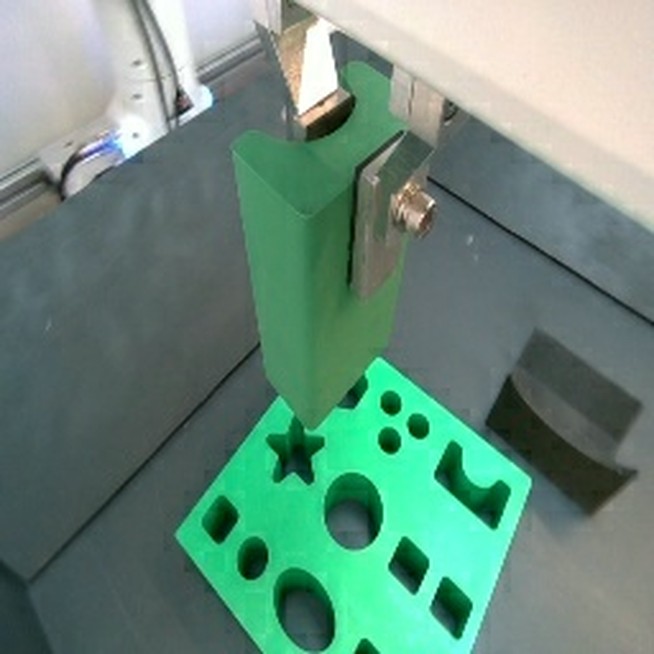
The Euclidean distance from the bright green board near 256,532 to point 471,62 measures 332mm.
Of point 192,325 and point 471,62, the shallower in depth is point 471,62.
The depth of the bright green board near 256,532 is 344mm.
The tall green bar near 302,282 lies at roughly 130mm from the camera.
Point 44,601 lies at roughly 363mm from the camera.
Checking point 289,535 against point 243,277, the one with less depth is point 289,535.
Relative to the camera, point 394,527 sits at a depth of 346mm.
